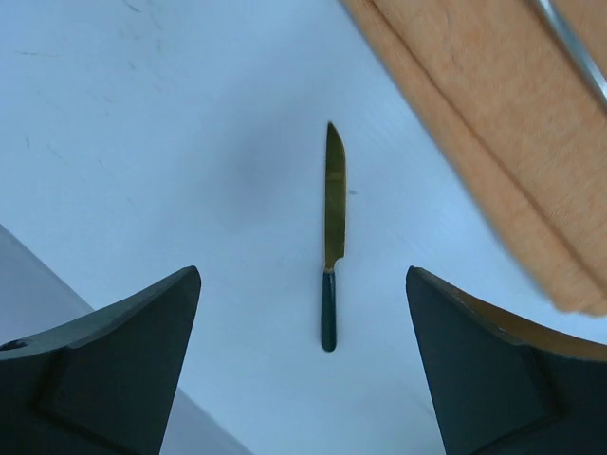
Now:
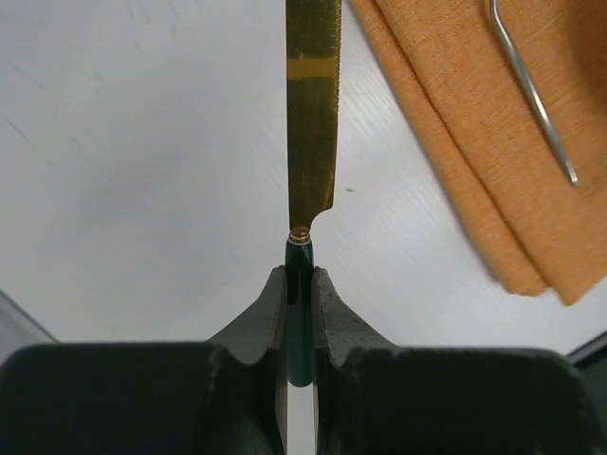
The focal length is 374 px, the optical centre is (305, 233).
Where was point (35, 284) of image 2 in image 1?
[92, 283]
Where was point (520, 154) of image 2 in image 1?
[567, 139]
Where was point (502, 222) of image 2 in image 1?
[544, 226]
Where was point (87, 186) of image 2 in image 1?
[115, 199]
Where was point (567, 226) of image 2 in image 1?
out of view
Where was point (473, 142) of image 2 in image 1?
[497, 131]
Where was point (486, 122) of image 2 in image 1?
[515, 104]
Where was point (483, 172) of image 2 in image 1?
[513, 167]
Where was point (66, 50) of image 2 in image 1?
[79, 79]
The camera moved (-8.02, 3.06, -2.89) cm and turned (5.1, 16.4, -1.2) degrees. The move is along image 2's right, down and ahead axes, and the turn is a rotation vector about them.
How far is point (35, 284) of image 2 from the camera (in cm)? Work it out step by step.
Match in image 1: (92, 283)
Lens distortion: small
With the camera's turn undone = (92, 283) rotated by (-5.1, -16.4, 1.2) degrees = (-91, 328)
Shift in x = -91 - 35 = -126 px
Pixels from centre = -91 - 305 = -396 px
Depth = (focal length * move right - pixels from centre * move ahead) / shift = (374 * (-8.02) - (-396) * (-2.89)) / (-126) = (-2999.48 - 1144.44) / (-126) = -4143.92 / (-126) = 32.9 cm
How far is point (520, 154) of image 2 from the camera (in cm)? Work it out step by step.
Match in image 1: (567, 139)
Lens distortion: small
With the camera's turn undone = (567, 139) rotated by (-5.1, -16.4, 1.2) degrees = (429, 188)
Shift in x = 429 - 520 = -91 px
Pixels from centre = 429 - 305 = 124 px
Depth = (focal length * move right - pixels from centre * move ahead) / shift = (374 * (-8.02) - 124 * (-2.89)) / (-91) = (-2999.48 - (-358.36)) / (-91) = -2641.12 / (-91) = 29.0 cm
